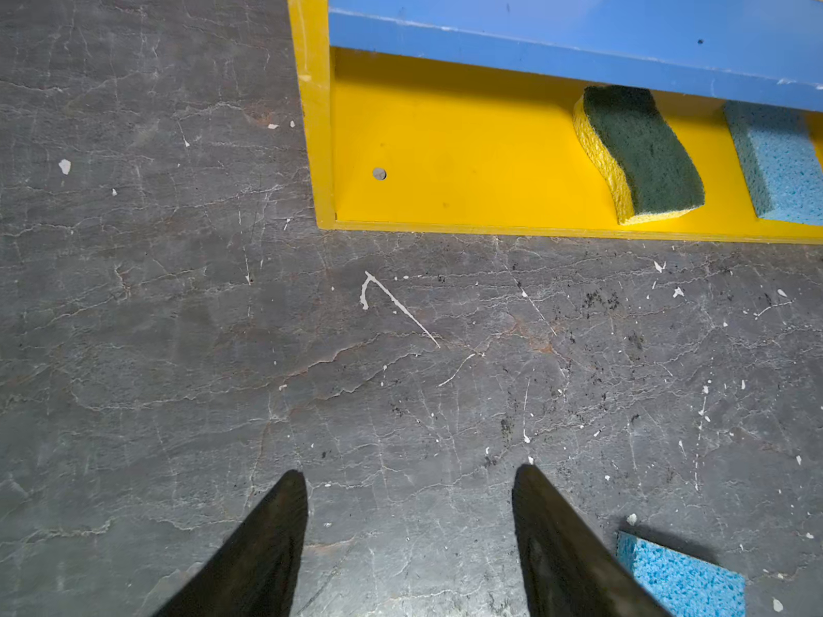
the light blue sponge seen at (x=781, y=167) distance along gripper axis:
0.264 m
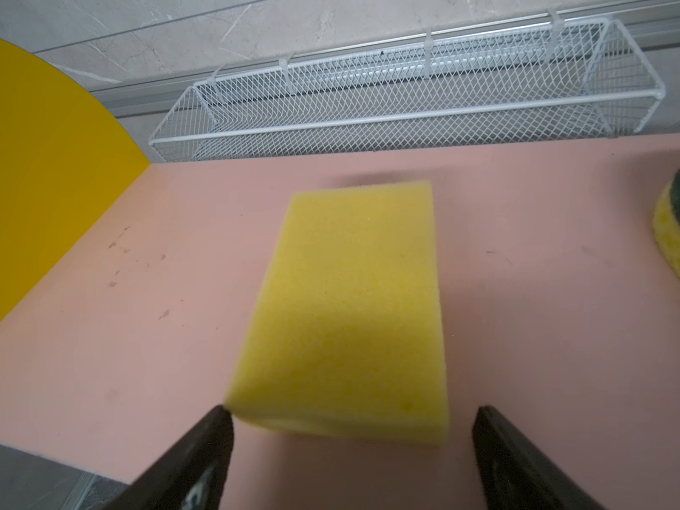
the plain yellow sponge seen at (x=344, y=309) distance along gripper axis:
0.018 m
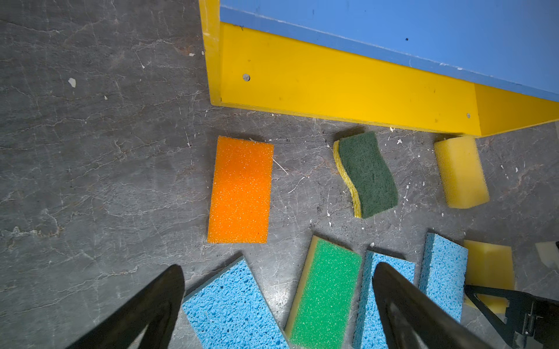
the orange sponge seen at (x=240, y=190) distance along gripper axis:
0.132 m
